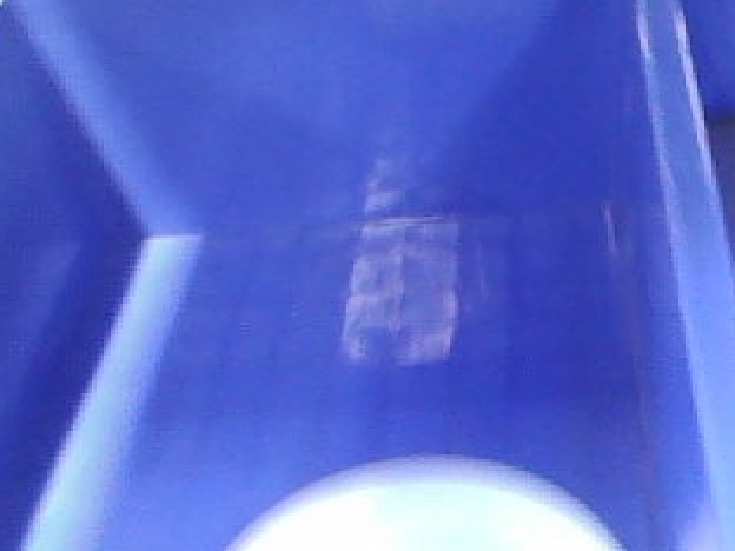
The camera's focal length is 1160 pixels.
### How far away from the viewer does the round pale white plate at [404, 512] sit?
The z-distance from the camera to the round pale white plate at [404, 512] is 44.1 cm.

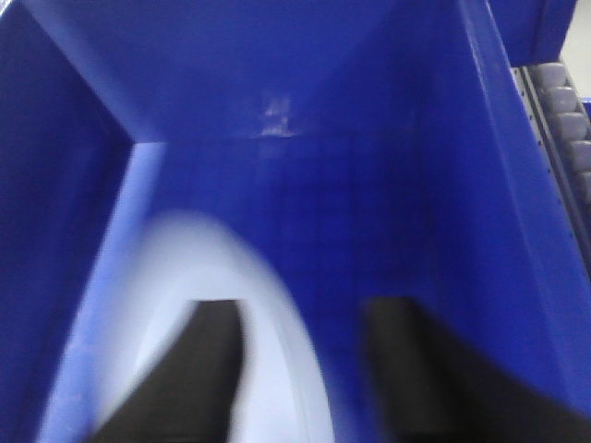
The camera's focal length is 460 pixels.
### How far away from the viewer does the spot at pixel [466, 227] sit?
The z-distance from the camera to the spot at pixel [466, 227] is 26.7 cm.

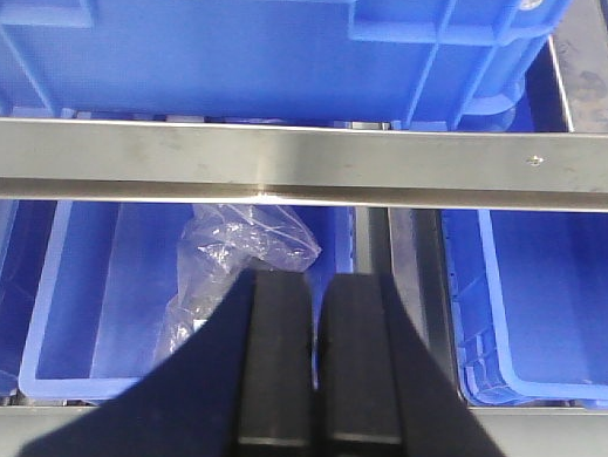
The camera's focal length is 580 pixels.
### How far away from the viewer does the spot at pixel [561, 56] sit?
The z-distance from the camera to the spot at pixel [561, 56] is 33.0 cm.

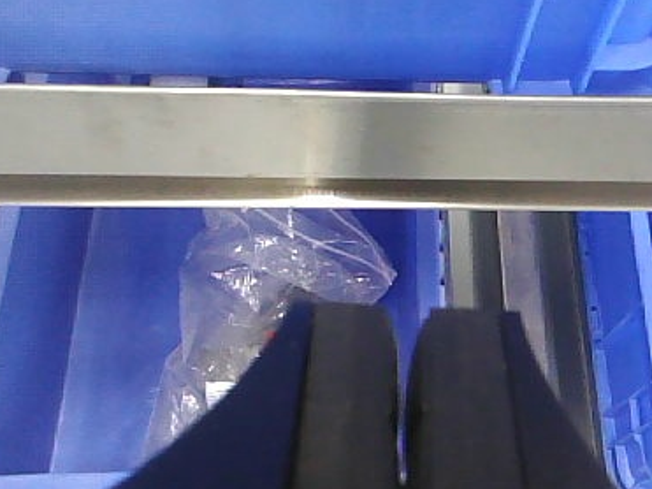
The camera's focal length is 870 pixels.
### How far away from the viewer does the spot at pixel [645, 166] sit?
The z-distance from the camera to the spot at pixel [645, 166] is 34.6 cm.

